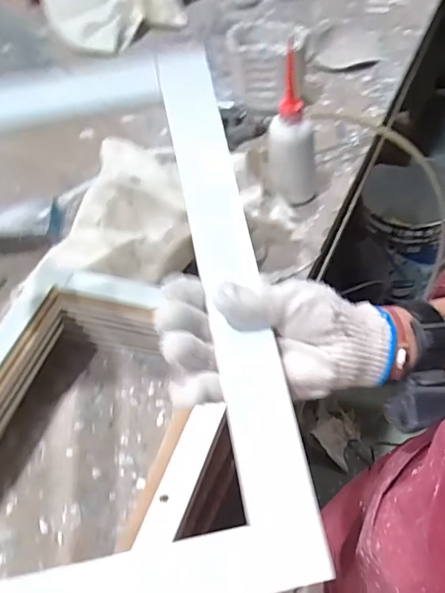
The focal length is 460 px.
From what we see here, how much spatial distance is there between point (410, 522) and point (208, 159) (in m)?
0.321

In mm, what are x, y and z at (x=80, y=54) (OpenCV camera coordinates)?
(-259, -424, 1140)

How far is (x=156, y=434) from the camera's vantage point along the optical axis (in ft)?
1.554

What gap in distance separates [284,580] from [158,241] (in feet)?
1.432

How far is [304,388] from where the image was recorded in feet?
1.030

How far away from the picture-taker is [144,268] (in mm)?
581

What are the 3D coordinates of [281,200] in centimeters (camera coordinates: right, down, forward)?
(8.2, -10.7, 66.1)

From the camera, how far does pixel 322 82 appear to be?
2.983 feet

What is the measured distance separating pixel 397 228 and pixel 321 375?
1.090m

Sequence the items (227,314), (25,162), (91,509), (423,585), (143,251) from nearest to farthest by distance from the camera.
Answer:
(423,585)
(227,314)
(91,509)
(143,251)
(25,162)

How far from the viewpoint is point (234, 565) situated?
0.775 ft

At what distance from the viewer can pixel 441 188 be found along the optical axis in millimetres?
1439

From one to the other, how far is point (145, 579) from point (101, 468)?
0.228 meters

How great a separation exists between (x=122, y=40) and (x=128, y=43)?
1.1cm

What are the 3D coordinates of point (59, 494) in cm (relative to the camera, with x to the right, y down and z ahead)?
(-16.3, 20.1, 44.4)

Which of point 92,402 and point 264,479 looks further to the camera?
point 92,402

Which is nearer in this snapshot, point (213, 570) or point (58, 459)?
point (213, 570)

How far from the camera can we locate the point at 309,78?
3.025 ft

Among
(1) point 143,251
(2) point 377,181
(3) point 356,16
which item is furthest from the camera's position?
(2) point 377,181

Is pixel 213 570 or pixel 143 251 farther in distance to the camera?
pixel 143 251

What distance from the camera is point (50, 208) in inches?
28.23

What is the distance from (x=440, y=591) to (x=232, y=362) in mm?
192

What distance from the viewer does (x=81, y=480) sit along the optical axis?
0.450 m
